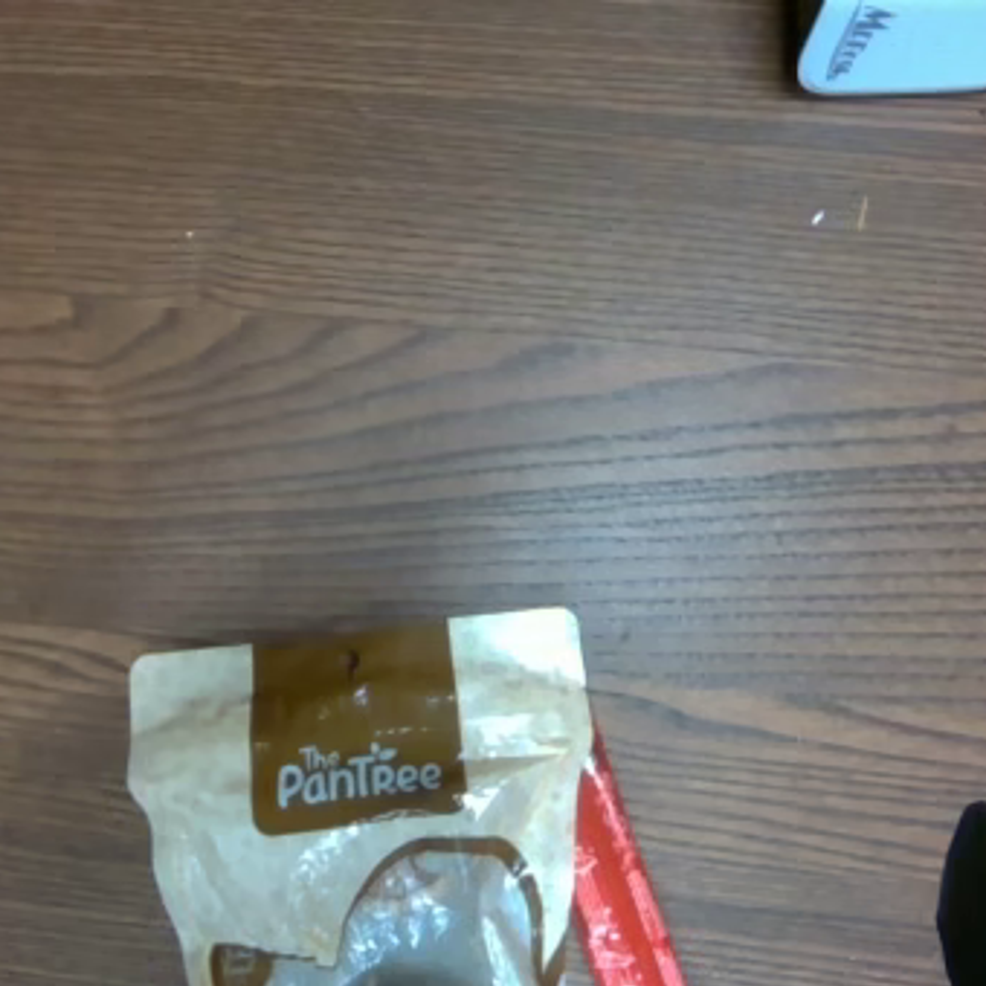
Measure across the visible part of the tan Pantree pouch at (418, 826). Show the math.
Real size ≈ 14.2 cm
Edge pixels: (152, 826), (572, 826)
Apparent size = 572 - 152 = 420 px
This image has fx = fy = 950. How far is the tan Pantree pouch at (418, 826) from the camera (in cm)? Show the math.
Distance from the camera = focal length × real size / apparent size = 950 × 14.2 / 420 = 32.1 cm
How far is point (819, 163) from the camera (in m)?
0.350
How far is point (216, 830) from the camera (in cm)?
30.7
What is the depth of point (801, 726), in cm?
33.0
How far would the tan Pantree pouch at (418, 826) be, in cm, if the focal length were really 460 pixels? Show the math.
Distance from the camera = focal length × real size / apparent size = 460 × 14.2 / 420 = 15.6 cm
